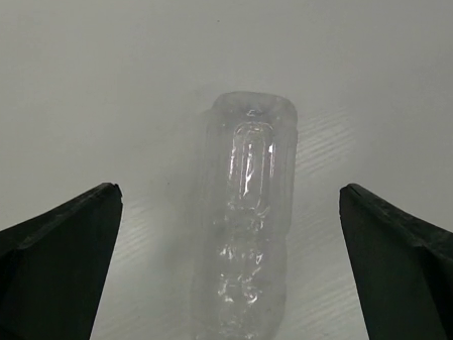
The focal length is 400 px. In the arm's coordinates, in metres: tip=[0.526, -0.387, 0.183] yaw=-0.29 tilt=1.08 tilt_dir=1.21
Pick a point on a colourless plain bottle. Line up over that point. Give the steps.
Colourless plain bottle: pixel (244, 208)
Where the gripper would land: (215, 198)
Error right in the picture ≈ 0.018 m
Error up in the picture ≈ -0.006 m
Picture right, in the arm's axes = (cos(yaw), sin(yaw)) = (cos(-0.29), sin(-0.29)) = (0.958, -0.286)
Picture up, in the arm's axes = (-sin(yaw), cos(yaw)) = (0.286, 0.958)
Move = error right × picture right + error up × picture up = 0.018 × (0.958, -0.286) + (-0.006) × (0.286, 0.958) = (0.016, -0.011) m
Target = tip + move = (0.526, -0.387) + (0.016, -0.011) = (0.542, -0.398) m
Length of the move = √(0.016² + (-0.011)²) = 0.019 m
Lined up already (within 0.02 m)? 0.019 < 0.02, so yes
